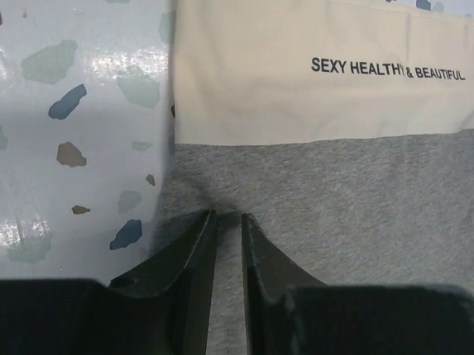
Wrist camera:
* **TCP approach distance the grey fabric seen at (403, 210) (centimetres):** 4
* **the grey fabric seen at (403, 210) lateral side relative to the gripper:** right
